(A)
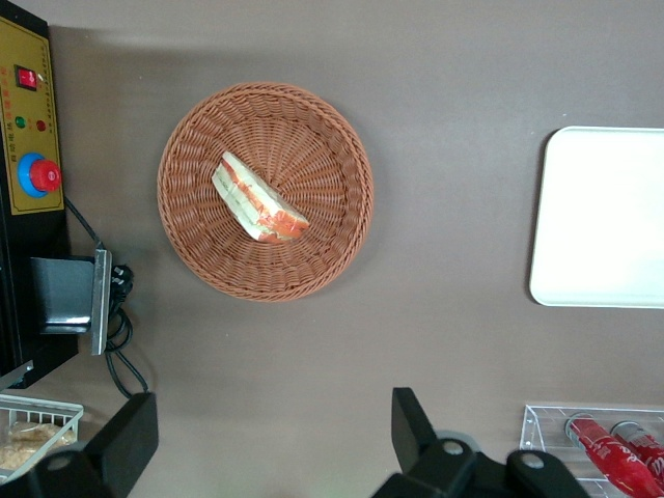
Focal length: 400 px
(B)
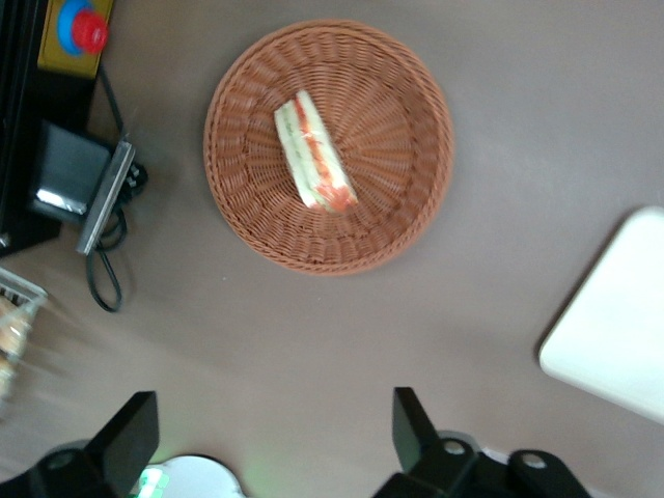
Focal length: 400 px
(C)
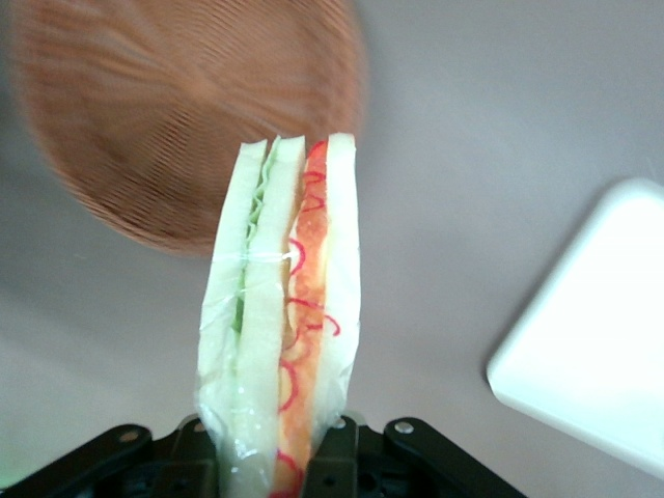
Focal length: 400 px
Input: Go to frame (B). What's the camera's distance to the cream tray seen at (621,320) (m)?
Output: around 0.575 m
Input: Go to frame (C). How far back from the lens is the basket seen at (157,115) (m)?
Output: around 0.382 m
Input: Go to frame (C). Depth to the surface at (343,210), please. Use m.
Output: around 0.128 m
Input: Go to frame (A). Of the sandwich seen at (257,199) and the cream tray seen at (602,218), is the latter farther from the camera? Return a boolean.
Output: true
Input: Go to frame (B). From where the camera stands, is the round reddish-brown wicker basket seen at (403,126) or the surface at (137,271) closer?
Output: the round reddish-brown wicker basket seen at (403,126)
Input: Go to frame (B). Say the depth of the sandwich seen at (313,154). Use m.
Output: around 0.431 m
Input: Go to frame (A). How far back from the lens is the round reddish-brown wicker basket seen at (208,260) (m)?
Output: around 0.580 m
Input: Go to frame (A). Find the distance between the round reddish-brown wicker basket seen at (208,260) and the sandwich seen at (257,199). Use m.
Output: around 0.148 m
